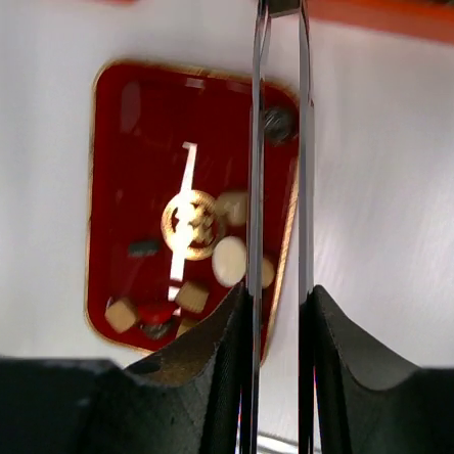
In image terms, the vertical direction the tan square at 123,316 must move to reach the dark red tray at 154,109 is up.
the way the tan square has to move sideways to be horizontally centred in the shot: right.
The correct sideways move for the gripper to avoid the dark red tray at 154,109 is to the right.
